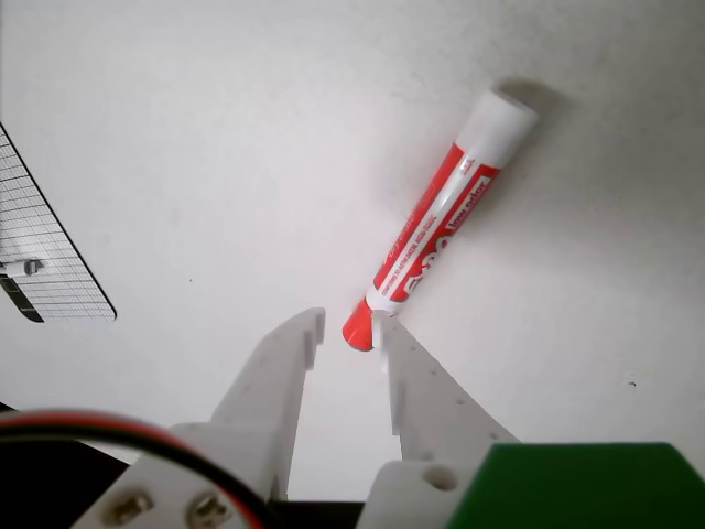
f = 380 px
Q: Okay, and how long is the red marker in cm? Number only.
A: 10.0
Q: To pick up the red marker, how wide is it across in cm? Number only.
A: 1.4
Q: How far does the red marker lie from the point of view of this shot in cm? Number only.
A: 10.1
